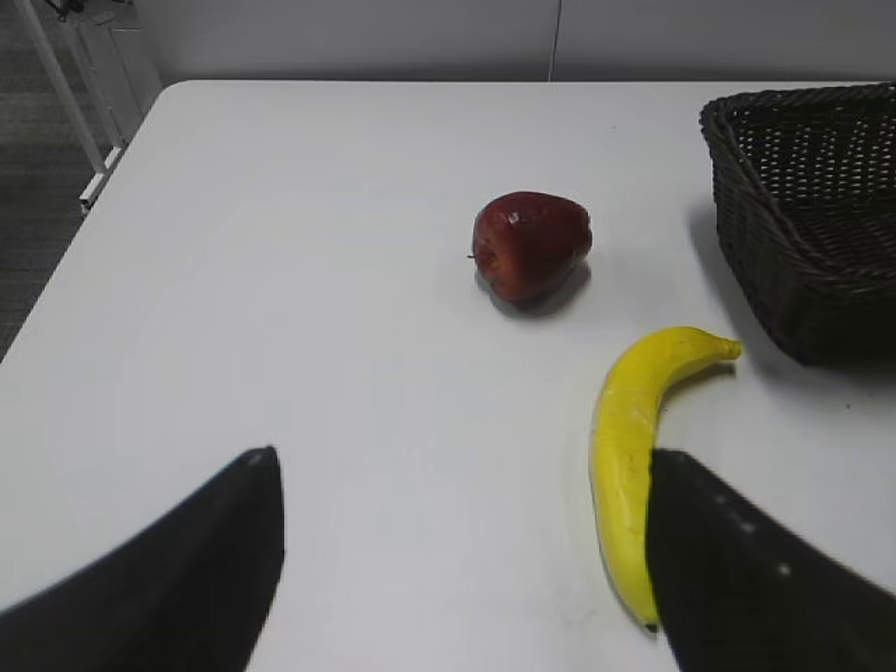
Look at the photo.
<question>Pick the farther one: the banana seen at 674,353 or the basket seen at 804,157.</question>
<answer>The basket, I'd say.</answer>
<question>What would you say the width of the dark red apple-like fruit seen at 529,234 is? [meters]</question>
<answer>Best guess: 0.082 meters.</answer>
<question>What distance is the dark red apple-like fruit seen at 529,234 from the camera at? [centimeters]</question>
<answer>45.1 centimeters, roughly.</answer>
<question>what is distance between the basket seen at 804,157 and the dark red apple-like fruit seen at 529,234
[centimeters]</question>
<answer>Somewhere around 21.7 centimeters.</answer>
